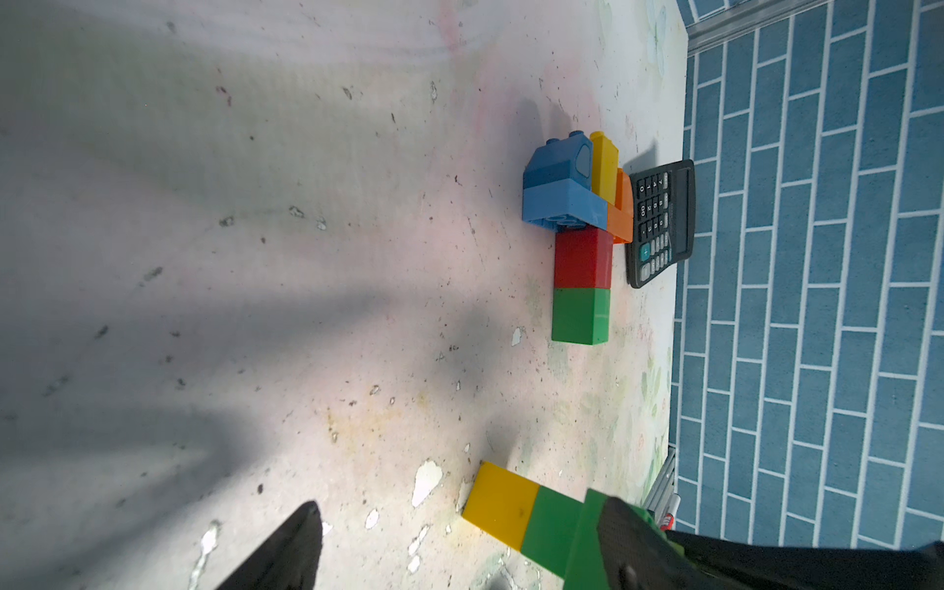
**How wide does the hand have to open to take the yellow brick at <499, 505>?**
roughly 35 millimetres

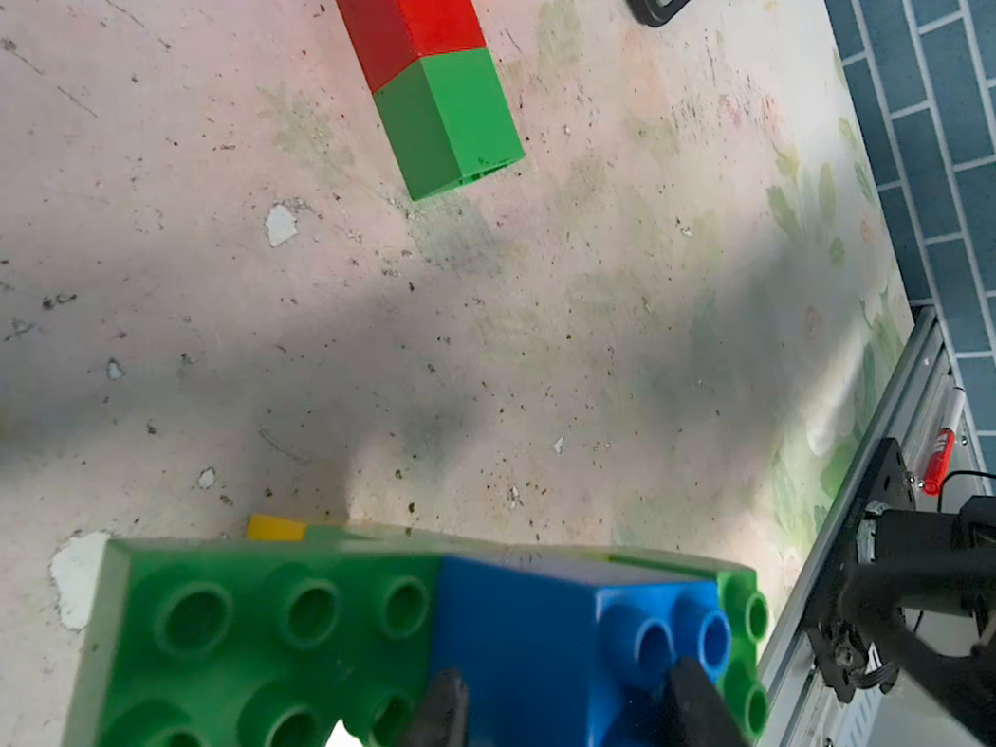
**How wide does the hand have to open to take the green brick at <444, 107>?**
roughly 43 millimetres

